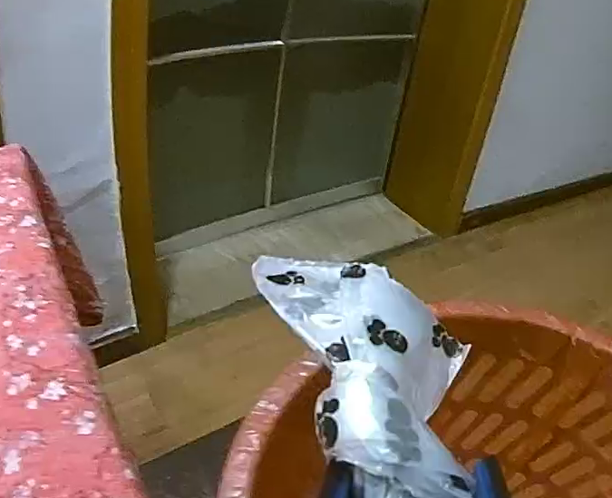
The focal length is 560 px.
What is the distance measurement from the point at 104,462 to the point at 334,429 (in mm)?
140

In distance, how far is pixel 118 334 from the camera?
1203 millimetres

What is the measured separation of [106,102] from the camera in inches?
36.60

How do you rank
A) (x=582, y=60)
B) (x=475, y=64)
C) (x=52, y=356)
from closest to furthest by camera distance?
(x=52, y=356), (x=475, y=64), (x=582, y=60)

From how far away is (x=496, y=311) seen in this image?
1.060ft

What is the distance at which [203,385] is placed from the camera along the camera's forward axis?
124.6 cm

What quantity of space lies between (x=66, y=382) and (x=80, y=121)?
0.788m

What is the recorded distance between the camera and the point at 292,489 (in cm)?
26.6

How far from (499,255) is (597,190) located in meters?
1.047

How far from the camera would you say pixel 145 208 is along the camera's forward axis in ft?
3.504

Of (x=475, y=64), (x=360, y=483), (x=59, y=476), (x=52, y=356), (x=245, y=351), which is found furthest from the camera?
(x=475, y=64)

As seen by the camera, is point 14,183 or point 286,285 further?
point 14,183

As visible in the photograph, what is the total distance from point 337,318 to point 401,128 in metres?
1.824

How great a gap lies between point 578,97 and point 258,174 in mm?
1271

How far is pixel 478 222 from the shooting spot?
197.9 centimetres

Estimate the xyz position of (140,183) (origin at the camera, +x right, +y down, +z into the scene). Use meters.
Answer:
(-0.320, -0.131, 1.033)

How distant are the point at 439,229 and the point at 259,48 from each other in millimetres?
870

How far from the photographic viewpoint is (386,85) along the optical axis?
1.760m

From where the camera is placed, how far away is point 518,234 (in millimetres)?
2022

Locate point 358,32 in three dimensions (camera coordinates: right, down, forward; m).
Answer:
(0.132, -0.653, 1.577)

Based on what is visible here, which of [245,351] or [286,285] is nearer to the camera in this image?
[286,285]

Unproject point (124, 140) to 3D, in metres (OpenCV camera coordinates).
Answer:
(-0.335, -0.205, 0.972)

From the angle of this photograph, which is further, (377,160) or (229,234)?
(377,160)
